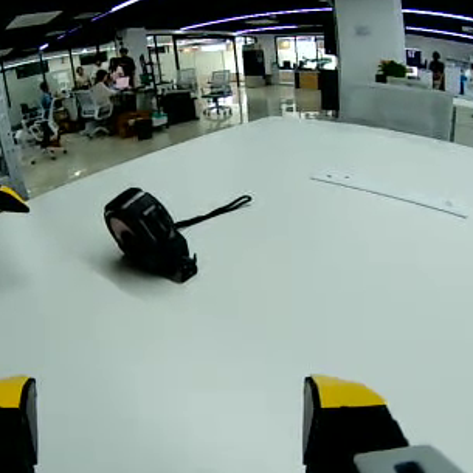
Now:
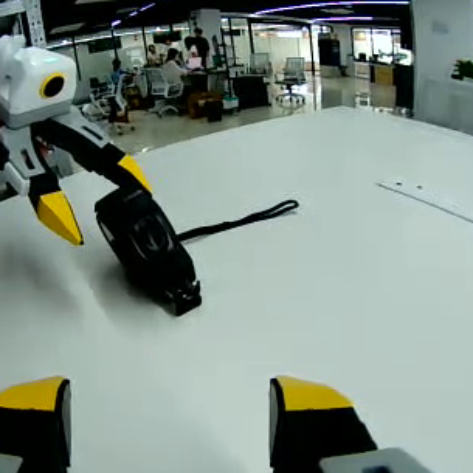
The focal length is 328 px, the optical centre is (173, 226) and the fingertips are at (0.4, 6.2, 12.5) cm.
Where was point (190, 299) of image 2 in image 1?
[190, 268]
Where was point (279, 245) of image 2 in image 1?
[243, 229]
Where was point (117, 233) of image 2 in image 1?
[130, 222]
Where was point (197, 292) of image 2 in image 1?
[194, 263]
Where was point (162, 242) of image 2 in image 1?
[167, 227]
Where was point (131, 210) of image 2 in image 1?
[141, 205]
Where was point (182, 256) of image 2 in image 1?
[179, 239]
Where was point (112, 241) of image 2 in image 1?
[121, 232]
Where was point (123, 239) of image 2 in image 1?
[135, 226]
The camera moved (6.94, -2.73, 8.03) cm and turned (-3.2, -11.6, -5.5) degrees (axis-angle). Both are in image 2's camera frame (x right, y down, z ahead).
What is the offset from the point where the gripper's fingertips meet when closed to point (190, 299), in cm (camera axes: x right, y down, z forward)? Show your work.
Match in image 1: (190, 268)
Lens distortion: small
Without the rotation = (190, 268) rotated by (3.2, 11.6, 5.5) degrees = (254, 255)
Parallax in x = 254 − 190 = 64 px
Pixels from centre = 254 − 173 = 81 px
Depth = (focal length × move right − pixels from centre × move ahead) ÷ parallax = (328 × 6.94 − 81 × 8.03) ÷ 64 = (2276.32 − 650.43) ÷ 64 = 1625.89 ÷ 64 = 25.4 cm
Right of the camera = (x − centre x) × depth ÷ focal length = (190 − 173) × 25.4 ÷ 328 = 1.3 cm
Down from the camera = (y − centre y) × depth ÷ focal length = (299 − 226) × 25.4 ÷ 328 = 5.7 cm
From the fingertips = (right, down, depth) − fingertips = (1.3, 5.7, 25.4) − (0.4, 6.2, 12.5) = (0.9, -0.5, 12.9) cm
Between the fingers? no
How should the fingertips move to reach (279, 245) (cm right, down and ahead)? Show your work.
Match in image 1: (243, 229)
Lens distortion: too large to triangulate
Depth ≈ 32.1 cm
Right of the camera ≈ 10.8 cm
Down from the camera ≈ 2.0 cm
From the fingertips = (right, down, depth) − fingertips = (10.8, 2.0, 32.1) − (0.4, 6.2, 12.5) = (10.4, -4.2, 19.6) cm
Between the fingers? no
